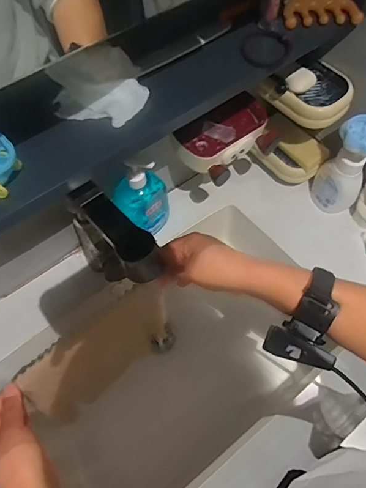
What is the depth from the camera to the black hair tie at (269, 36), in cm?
45.3
